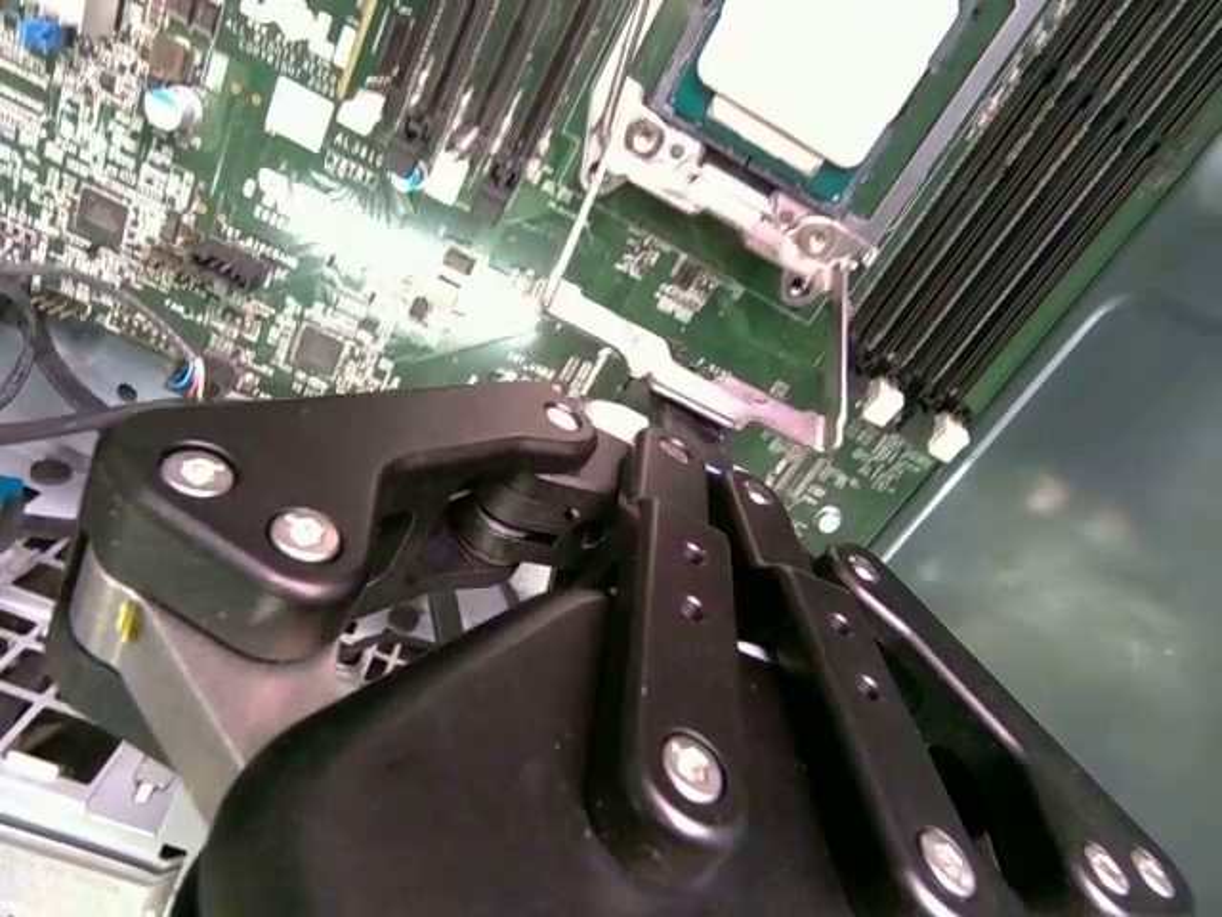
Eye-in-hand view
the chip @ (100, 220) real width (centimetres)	1.1
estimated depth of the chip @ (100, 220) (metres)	0.182
